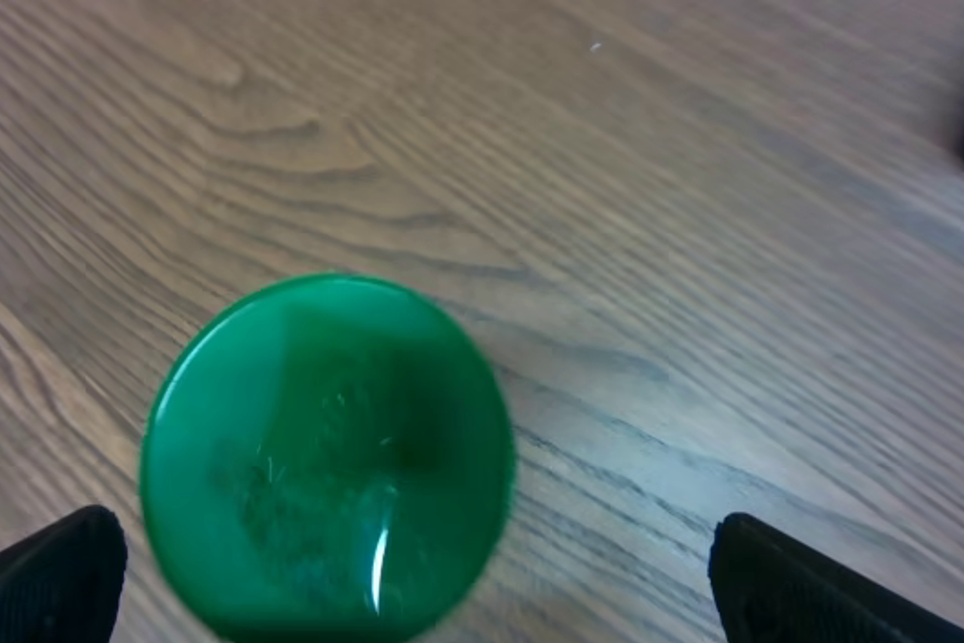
1. If the end effector should aim straight at the green lid, what in-plane move is needed? Report lengths in meters. Answer in a sentence.
You'd go 0.017 m left and 0.011 m up.
2. How far forward along the approach axis does the green lid sit relative to the gripper's fingertips? Report lengths in meters. Tell me briefly.
0.009 m or so.
